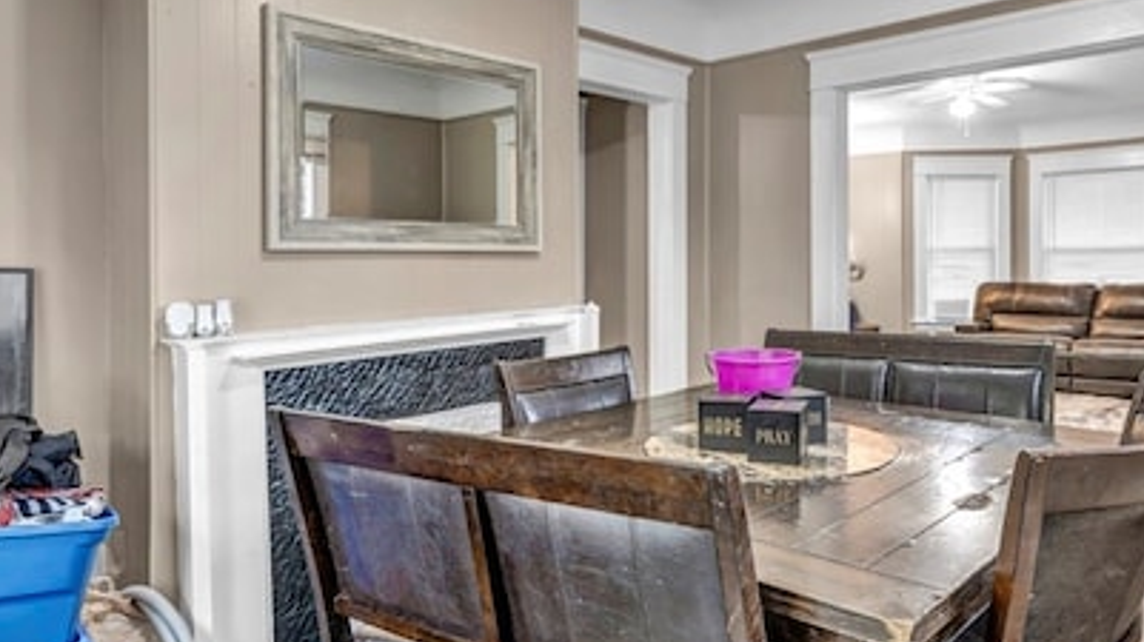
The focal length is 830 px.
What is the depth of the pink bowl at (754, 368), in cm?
200.2
